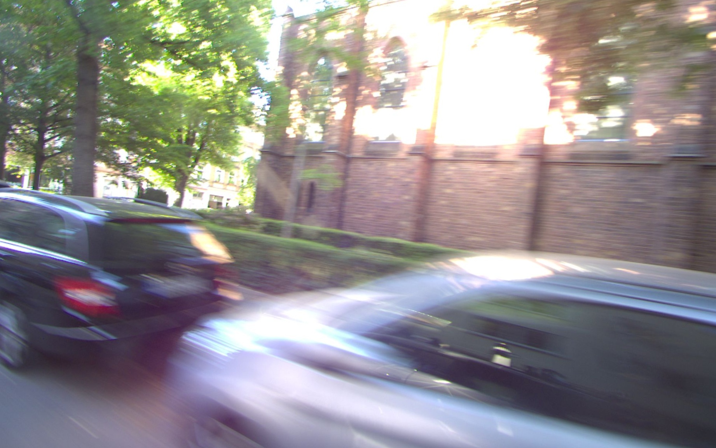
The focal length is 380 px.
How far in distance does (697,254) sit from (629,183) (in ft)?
10.4

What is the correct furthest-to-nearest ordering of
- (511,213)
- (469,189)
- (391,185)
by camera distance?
(391,185) > (469,189) > (511,213)

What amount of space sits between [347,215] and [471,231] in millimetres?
6793

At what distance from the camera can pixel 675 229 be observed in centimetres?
1284

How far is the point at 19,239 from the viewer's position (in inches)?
141

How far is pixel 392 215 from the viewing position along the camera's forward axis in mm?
19579

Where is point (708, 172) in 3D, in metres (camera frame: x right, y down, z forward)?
(12.18, -1.71, 13.43)

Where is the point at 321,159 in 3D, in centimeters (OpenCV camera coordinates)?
(-211, -357, 2219)

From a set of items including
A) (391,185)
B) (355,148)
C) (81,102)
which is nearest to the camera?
(81,102)

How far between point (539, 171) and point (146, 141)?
18.5 m

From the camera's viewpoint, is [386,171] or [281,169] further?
[281,169]

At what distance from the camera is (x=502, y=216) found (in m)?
16.8

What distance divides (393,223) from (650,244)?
411 inches

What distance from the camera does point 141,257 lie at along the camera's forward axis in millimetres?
3260

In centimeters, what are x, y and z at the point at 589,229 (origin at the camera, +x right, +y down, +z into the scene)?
(911, 20, 1511)

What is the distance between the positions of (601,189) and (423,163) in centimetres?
720

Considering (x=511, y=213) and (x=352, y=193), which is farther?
(x=352, y=193)

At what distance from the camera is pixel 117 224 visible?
328cm

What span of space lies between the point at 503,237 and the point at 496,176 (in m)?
2.60

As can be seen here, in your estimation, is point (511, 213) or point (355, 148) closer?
point (511, 213)

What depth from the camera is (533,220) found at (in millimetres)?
15958

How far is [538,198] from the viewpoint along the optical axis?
52.9 feet

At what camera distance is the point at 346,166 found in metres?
21.2
